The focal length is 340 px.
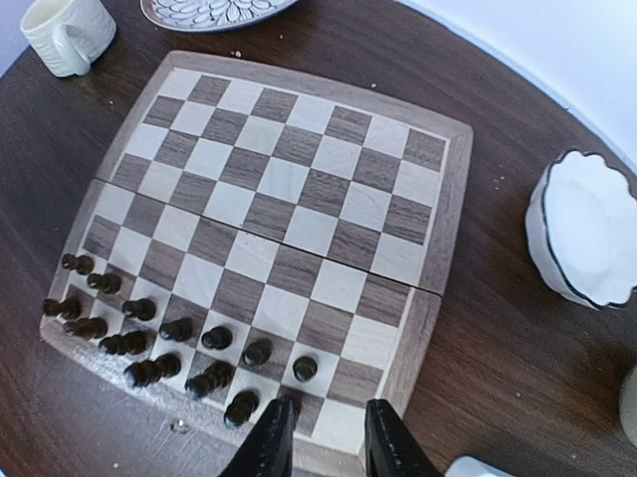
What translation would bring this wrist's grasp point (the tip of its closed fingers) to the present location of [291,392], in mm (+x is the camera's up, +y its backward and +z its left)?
(-47, -111, 23)

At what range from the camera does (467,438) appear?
0.22 metres

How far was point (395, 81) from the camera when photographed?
0.29 meters

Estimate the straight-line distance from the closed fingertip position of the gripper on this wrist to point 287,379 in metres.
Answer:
0.12

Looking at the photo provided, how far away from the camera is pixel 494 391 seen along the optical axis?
22.6 cm

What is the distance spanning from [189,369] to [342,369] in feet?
0.34

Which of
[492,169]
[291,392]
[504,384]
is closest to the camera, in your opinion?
[291,392]

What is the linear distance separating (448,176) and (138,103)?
268mm

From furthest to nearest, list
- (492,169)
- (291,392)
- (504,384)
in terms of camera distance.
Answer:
(492,169)
(504,384)
(291,392)

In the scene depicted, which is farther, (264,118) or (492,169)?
(492,169)

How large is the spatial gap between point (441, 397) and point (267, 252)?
169 millimetres

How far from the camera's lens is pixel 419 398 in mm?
225

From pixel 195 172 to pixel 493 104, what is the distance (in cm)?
28.2

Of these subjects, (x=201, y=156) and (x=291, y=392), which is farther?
(x=201, y=156)

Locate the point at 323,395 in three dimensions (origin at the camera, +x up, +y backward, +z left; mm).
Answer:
(-103, -203, 0)

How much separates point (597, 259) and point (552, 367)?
11.0cm

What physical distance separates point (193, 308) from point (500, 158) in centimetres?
28.4

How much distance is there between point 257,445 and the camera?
67 millimetres

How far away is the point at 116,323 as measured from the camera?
20.9cm

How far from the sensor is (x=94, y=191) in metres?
0.23

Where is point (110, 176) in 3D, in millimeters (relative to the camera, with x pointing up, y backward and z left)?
(49, -236, 174)

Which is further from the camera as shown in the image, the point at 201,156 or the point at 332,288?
the point at 201,156

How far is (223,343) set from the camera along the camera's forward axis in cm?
20.1

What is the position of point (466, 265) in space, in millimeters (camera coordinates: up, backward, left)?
(-24, -250, -113)

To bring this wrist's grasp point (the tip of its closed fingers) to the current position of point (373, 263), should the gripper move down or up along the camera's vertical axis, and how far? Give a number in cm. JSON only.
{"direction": "up", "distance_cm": 3.6}

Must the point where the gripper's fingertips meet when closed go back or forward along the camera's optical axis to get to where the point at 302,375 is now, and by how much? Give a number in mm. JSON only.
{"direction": "forward", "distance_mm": 110}

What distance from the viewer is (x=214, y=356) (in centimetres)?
20.7
